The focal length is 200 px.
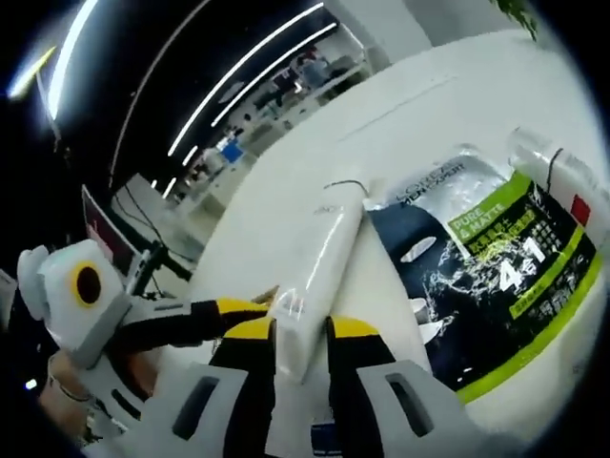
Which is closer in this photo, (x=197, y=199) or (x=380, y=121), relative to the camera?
(x=380, y=121)

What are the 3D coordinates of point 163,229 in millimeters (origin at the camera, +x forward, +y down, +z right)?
(3192, -14, -2597)

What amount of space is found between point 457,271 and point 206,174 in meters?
4.713

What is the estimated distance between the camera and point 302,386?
10.0 centimetres

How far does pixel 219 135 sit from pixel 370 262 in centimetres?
519.9

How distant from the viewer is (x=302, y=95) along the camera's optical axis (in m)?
3.630

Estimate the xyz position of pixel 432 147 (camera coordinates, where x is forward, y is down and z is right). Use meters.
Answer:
(0.155, -0.081, 0.127)

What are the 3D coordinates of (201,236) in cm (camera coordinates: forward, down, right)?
(319.6, 10.2, -171.4)

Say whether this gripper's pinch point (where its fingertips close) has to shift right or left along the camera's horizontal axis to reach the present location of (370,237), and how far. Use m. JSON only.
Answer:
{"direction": "right", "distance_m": 0.041}

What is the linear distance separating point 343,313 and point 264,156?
2.826 ft

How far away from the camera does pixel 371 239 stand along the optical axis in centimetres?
14.6

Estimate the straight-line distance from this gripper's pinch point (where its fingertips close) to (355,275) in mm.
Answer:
36

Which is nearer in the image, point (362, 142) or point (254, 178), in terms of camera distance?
point (362, 142)

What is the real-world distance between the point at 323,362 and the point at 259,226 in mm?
249

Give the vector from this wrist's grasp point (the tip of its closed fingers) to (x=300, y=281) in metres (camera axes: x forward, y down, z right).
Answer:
(0.002, -0.022, -0.012)

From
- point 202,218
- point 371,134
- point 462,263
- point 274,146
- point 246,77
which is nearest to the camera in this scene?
point 462,263

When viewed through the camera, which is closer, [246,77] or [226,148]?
[226,148]

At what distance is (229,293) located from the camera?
25.2 cm

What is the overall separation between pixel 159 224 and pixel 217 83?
3.340m

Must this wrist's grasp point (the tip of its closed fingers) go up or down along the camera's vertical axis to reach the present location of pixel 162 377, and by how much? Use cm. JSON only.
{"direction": "down", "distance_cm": 22.4}

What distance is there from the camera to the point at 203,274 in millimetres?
391

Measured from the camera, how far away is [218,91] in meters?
3.700

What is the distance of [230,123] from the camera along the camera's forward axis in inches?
167.26

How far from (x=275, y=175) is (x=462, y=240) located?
1.421 feet

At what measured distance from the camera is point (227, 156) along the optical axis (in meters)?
2.474

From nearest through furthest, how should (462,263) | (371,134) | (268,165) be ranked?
1. (462,263)
2. (371,134)
3. (268,165)

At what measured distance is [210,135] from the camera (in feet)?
13.840
